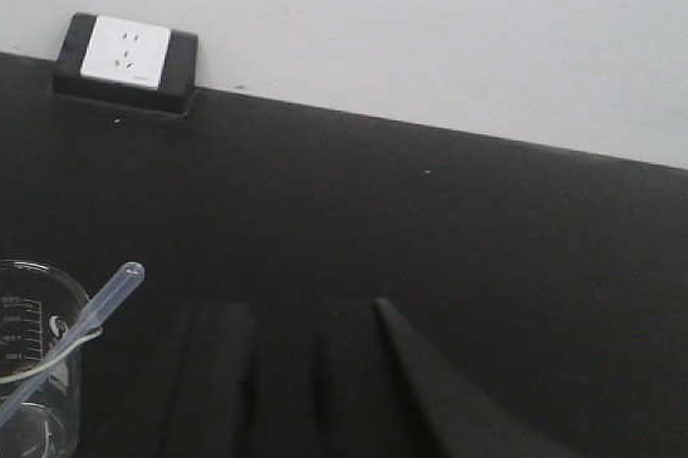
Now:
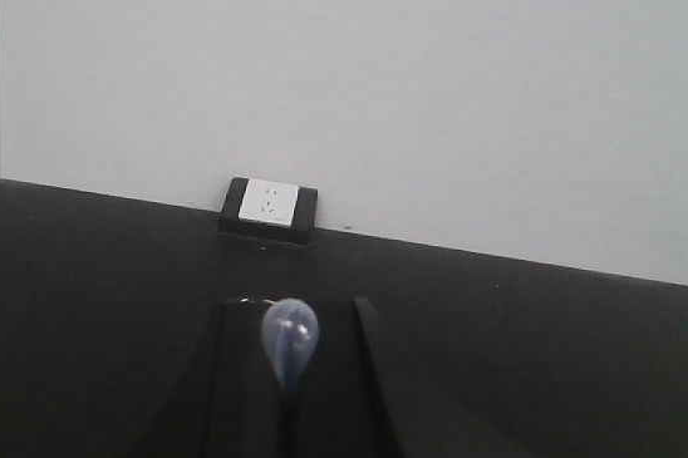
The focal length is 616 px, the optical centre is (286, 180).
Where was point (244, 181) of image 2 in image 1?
[90, 19]
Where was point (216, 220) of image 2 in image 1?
[49, 75]
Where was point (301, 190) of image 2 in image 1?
[175, 35]
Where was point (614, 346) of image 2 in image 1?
[570, 260]
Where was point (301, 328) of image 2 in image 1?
moved
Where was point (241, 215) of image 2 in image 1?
[85, 70]
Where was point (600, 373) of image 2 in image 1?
[557, 304]
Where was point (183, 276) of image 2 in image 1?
out of view
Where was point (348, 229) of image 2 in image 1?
[240, 89]
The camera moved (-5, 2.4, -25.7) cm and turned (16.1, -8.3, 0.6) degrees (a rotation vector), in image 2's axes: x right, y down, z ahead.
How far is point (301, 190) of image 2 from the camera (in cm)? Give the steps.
Match in image 1: (175, 35)
Lens distortion: small
Without the rotation = (175, 35) rotated by (-16.1, 8.3, -0.6) degrees = (267, 212)
Disparity in x = 267 - 301 = -34 px
Pixels from centre = 267 - 286 = -19 px
Depth = (focal length × move right - pixels from centre × move ahead) / disparity = (616 × (-5) - (-19) × (-25.7)) / (-34) = (-3080 - 488.3) / (-34) = -3568.3 / (-34) = 105.0 cm
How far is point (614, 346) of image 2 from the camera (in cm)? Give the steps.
Match in image 1: (570, 260)
Lens distortion: small
Without the rotation = (570, 260) rotated by (-16.1, 8.3, -0.6) degrees = (720, 460)
Disparity in y = 460 - 346 = 114 px
Pixels from centre = 460 - 180 = 280 px
Depth = (focal length × move down - pixels from centre × move ahead) / disparity = (616 × 2.4 - 280 × (-25.7)) / 114 = (1478.4 - (-7196)) / 114 = 8674.4 / 114 = 76.1 cm
